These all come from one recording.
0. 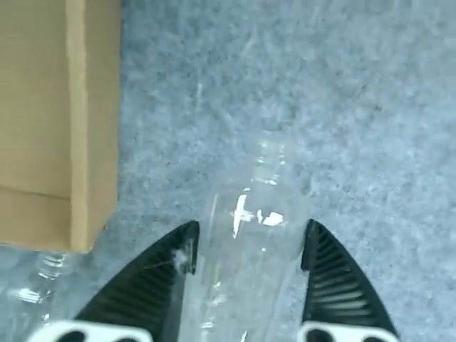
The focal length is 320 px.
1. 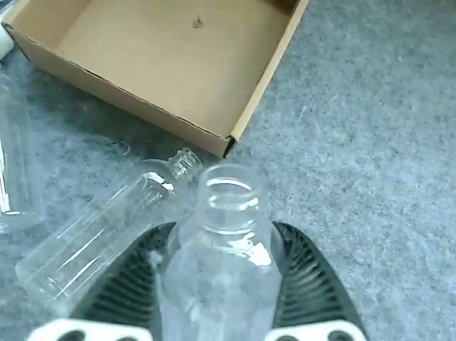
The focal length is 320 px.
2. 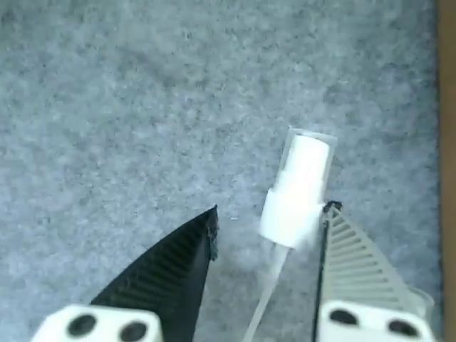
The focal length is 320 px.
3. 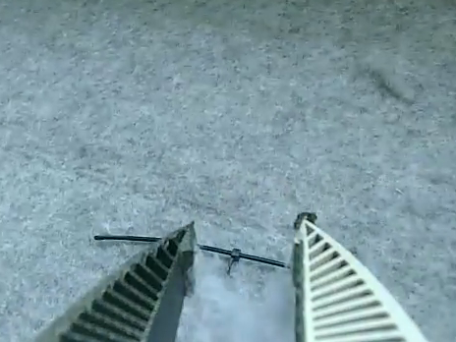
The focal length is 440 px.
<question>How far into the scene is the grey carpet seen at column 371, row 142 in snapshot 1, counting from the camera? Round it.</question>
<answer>10 in or so.</answer>
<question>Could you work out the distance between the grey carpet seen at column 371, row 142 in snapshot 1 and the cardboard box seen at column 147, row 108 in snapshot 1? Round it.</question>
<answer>~7 in</answer>
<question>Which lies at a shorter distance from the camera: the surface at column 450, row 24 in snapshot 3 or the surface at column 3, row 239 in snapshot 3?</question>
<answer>I'd say the surface at column 3, row 239 in snapshot 3.</answer>
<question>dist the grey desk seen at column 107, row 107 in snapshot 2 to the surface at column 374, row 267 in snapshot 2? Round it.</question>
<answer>5 in</answer>
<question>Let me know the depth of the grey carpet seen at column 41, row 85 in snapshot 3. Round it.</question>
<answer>Close to 12 in.</answer>
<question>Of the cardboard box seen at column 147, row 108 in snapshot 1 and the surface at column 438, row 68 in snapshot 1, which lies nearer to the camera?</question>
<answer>I'd say the cardboard box seen at column 147, row 108 in snapshot 1.</answer>
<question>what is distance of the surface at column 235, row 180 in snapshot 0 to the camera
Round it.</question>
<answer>Somewhere near 6 in.</answer>
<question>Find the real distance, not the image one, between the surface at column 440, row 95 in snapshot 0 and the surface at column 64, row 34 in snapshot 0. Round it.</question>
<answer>The distance is about 6 in.</answer>
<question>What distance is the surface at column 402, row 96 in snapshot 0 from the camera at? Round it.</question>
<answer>Somewhere near 6 in.</answer>
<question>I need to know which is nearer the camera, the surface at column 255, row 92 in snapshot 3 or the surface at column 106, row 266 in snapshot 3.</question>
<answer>The surface at column 106, row 266 in snapshot 3, by the look of it.</answer>
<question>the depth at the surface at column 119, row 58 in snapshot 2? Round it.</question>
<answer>It's about 5 in away.</answer>
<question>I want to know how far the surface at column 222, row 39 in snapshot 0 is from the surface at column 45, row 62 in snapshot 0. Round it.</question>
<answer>About 3 in, straight-line.</answer>
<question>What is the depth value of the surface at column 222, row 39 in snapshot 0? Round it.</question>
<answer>The camera is 5 in from the surface at column 222, row 39 in snapshot 0.</answer>
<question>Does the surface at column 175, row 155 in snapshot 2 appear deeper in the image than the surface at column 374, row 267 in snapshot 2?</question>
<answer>yes</answer>
